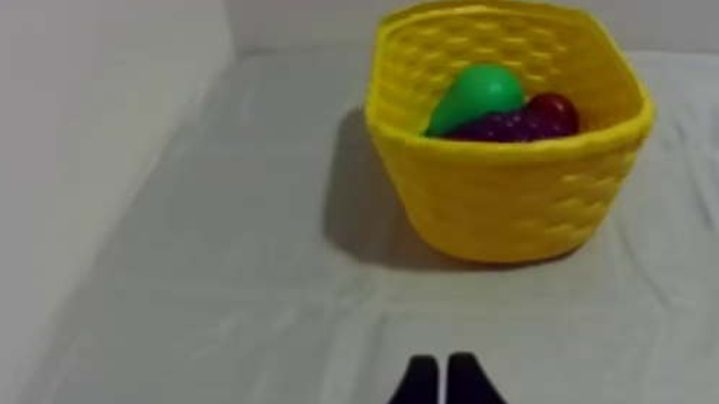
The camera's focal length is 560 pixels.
Assuming the camera doesn't move, which way should the yellow basket at pixel (507, 201) be pushed sideways so it sits in the horizontal centre of the image? Answer: left
Does the yellow basket at pixel (507, 201) measure less than 120 mm in width? Answer yes or no. Answer: no
